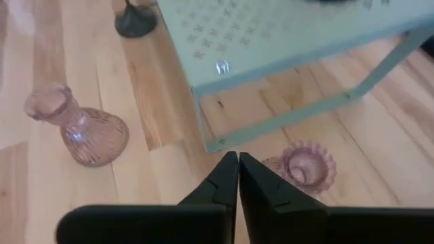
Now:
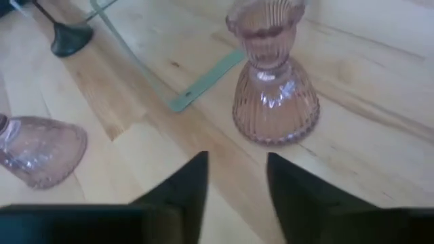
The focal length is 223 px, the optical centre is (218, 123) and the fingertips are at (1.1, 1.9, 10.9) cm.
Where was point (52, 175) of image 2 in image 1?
[95, 160]
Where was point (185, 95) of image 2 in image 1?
[219, 140]
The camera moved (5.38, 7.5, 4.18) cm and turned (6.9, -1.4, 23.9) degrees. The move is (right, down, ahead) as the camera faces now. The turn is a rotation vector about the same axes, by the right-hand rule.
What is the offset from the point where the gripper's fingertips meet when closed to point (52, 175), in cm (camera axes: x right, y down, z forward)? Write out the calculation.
Match in image 1: (95, 160)
Lens distortion: small
With the camera's turn undone = (95, 160) rotated by (-6.9, 1.4, -23.9) degrees = (129, 234)
Shift in x = 129 - 52 = 77 px
Pixels from centre = 129 - 218 = -89 px
Depth = (focal length * move right - pixels from centre * move ahead) / shift = (223 * 5.38 - (-89) * 4.18) / 77 = (1199.74 - (-372.02)) / 77 = 1571.76 / 77 = 20.4 cm
Right of the camera: about -15.4 cm
Down from the camera: about 4.8 cm
Offset = (right, down, depth) - fingertips = (-15.4, 4.8, 20.4) - (1.1, 1.9, 10.9) = (-16.5, 2.9, 9.5) cm
Would the fingertips close on that exact spot? no
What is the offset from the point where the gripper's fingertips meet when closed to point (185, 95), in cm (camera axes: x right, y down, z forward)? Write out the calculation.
Match in image 1: (219, 140)
Lens distortion: small
With the camera's turn undone = (219, 140) rotated by (-6.9, 1.4, -23.9) degrees = (237, 164)
Shift in y = 164 - 95 = 69 px
Pixels from centre = 164 - 123 = 41 px
Depth = (focal length * move down - pixels from centre * move ahead) / shift = (223 * 7.5 - 41 * 4.18) / 69 = (1672.5 - 171.38) / 69 = 1501.12 / 69 = 21.8 cm
Right of the camera = (x - centre x) * depth / focal length = (185 - 218) * 21.8 / 223 = -3.2 cm
Down from the camera = (y - centre y) * depth / focal length = (95 - 123) * 21.8 / 223 = -2.7 cm
Offset = (right, down, depth) - fingertips = (-3.2, -2.7, 21.8) - (1.1, 1.9, 10.9) = (-4.3, -4.6, 10.9) cm
Would the fingertips close on that exact spot? no
